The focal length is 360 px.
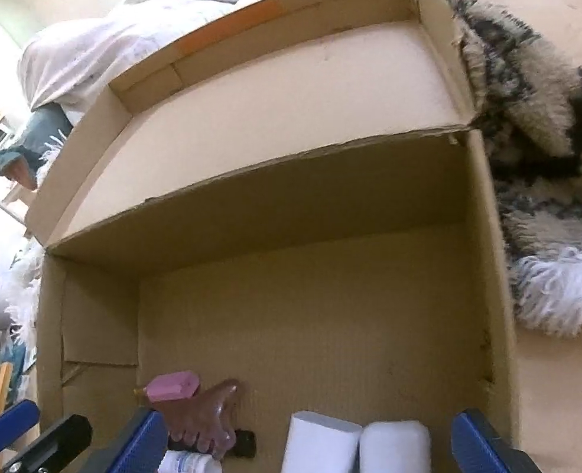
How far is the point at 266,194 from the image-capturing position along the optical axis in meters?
0.180

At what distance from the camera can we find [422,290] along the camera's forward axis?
21.0 cm

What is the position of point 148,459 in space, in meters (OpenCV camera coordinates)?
(-0.043, 0.061, 0.084)

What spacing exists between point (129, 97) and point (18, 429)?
12.06 inches

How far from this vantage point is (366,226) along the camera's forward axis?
22.2 centimetres

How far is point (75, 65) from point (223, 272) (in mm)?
495

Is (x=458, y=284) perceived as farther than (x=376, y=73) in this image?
Yes

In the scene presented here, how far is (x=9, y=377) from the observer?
1.092m

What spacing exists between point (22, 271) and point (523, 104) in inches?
22.34

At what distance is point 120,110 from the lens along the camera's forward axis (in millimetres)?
328

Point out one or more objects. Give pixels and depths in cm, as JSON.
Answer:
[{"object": "cardboard box", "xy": [498, 279], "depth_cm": 10.6}]

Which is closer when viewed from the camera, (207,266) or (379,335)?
(379,335)

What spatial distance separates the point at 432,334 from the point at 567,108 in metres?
0.174

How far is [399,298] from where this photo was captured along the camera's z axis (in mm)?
214

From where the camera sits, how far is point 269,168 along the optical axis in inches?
6.23

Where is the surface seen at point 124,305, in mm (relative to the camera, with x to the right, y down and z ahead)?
(-146, 55, 290)

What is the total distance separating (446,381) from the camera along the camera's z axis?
186 mm

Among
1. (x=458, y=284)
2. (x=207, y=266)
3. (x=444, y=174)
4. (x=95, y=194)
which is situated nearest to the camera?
(x=444, y=174)
